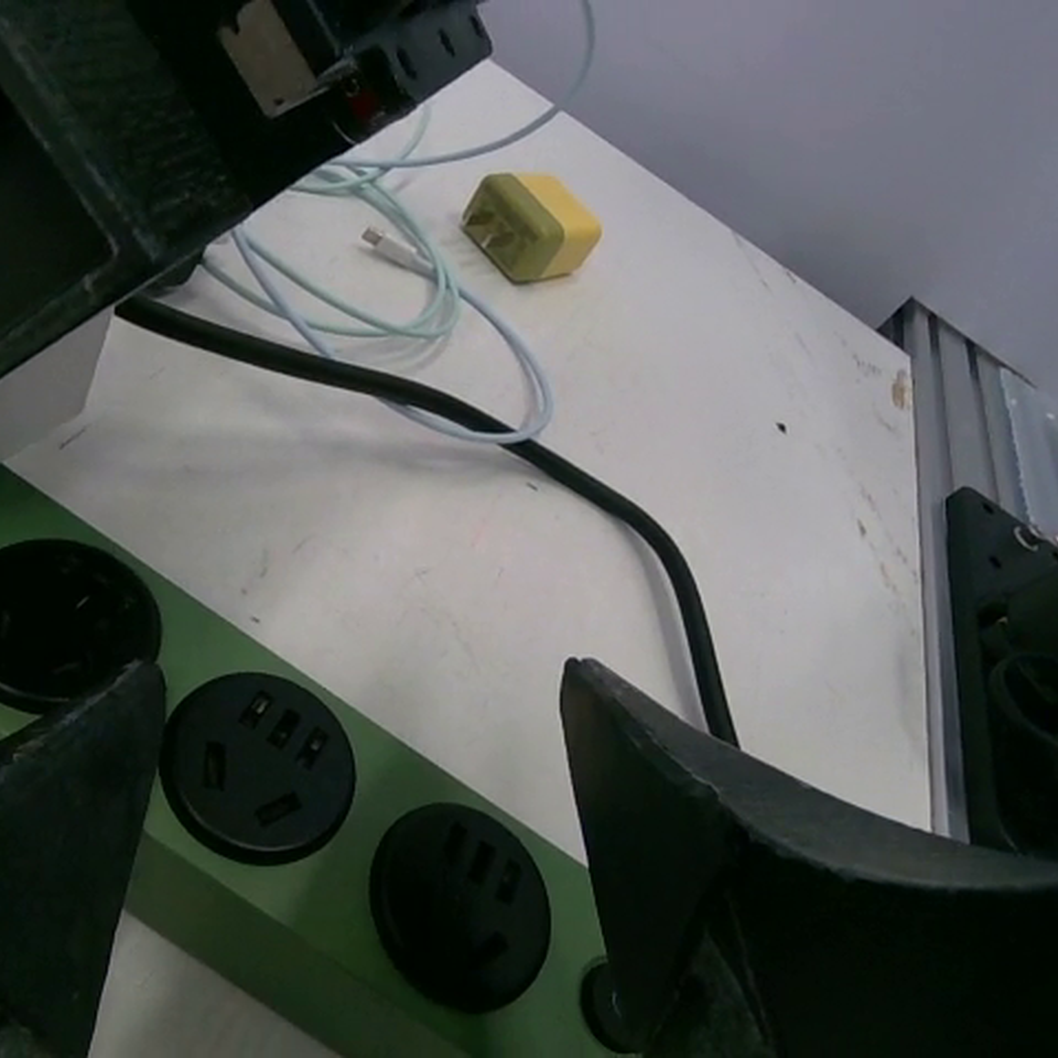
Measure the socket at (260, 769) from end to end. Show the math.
Physical span ≈ 3.5 cm
Edge pixels: (171, 725), (346, 813)
Apparent span = √((346 − 171)² + (813 − 725)²) = 196 px
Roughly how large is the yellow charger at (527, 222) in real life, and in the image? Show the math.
Physical span ≈ 5.3 cm
Edge pixels: (484, 179), (574, 269)
Apparent span = √((574 − 484)² + (269 − 179)²) = 127 px
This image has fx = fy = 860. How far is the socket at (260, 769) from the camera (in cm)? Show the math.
Depth = focal length × physical span ÷ apparent span = 860 × 3.5 ÷ 196 = 15.4 cm
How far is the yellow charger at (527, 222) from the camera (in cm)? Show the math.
Depth = focal length × physical span ÷ apparent span = 860 × 5.3 ÷ 127 = 35.9 cm
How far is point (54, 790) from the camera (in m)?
0.100
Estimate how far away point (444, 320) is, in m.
0.315
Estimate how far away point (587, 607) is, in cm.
26.0
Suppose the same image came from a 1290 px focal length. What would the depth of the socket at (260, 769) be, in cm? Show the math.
Depth = focal length × physical span ÷ apparent span = 1290 × 3.5 ÷ 196 = 23.0 cm
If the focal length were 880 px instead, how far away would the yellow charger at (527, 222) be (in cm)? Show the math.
Depth = focal length × physical span ÷ apparent span = 880 × 5.3 ÷ 127 = 36.7 cm
